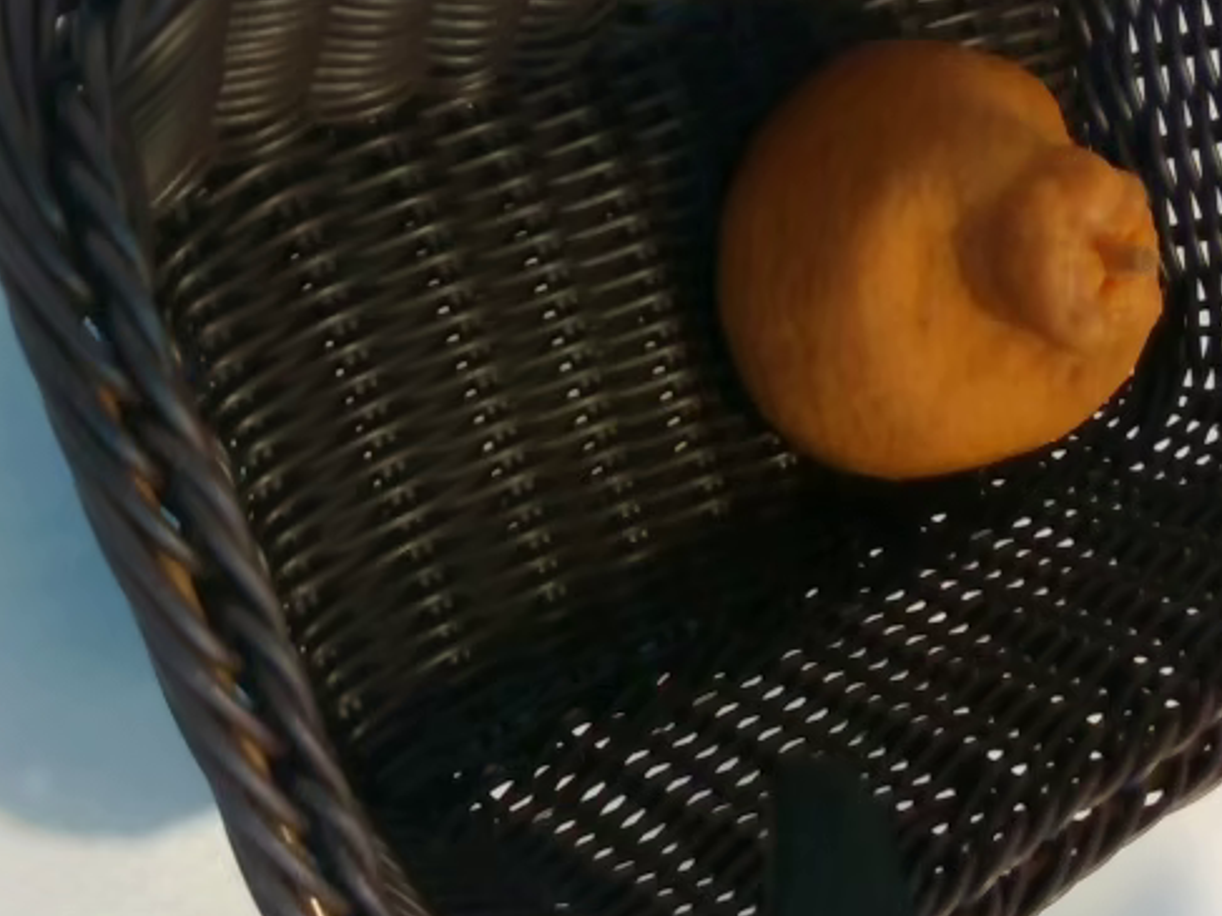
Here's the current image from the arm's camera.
How far away from the viewer does the orange sit? Round it. About 7in.
